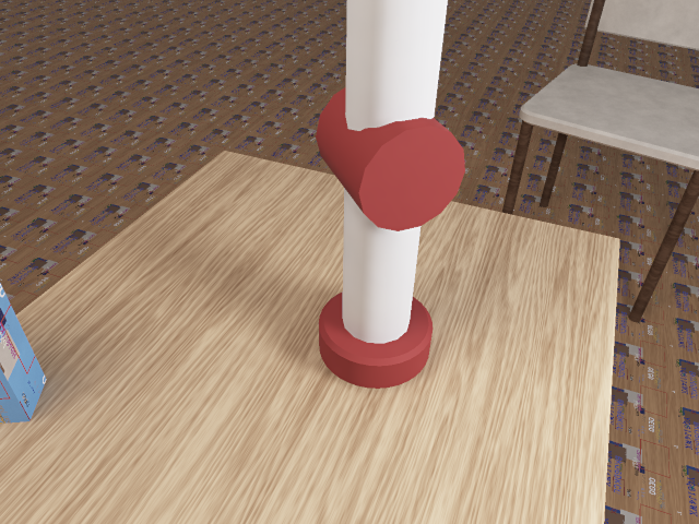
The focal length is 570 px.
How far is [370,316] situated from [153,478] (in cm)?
19.3

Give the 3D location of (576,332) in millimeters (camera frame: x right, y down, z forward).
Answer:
(206, 64, 516)

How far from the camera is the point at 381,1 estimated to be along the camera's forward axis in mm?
296

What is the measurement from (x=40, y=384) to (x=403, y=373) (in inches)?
11.37

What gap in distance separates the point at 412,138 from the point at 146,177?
1.79m

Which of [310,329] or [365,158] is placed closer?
[365,158]

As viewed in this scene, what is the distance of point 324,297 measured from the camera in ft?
1.79

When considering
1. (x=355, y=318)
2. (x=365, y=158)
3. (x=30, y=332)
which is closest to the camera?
(x=365, y=158)

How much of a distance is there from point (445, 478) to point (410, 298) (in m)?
0.13

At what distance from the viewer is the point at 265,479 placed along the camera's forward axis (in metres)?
0.40

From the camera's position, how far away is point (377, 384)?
0.45 m

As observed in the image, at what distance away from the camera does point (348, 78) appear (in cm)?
33.7

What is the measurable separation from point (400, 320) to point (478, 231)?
0.23m

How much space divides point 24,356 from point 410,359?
0.961ft

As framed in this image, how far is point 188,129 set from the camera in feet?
7.38

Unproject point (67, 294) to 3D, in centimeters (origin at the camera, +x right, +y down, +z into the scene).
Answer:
(-27.1, 3.1, 54.4)

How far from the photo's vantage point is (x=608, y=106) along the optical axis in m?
1.35

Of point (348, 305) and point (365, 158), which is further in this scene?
point (348, 305)

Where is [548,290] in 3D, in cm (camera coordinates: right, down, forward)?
(19.7, 2.9, 56.1)

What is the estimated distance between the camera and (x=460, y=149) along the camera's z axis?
0.35 meters

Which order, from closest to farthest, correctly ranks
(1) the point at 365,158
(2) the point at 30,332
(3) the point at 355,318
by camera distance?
(1) the point at 365,158, (3) the point at 355,318, (2) the point at 30,332

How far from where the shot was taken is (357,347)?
1.473 feet
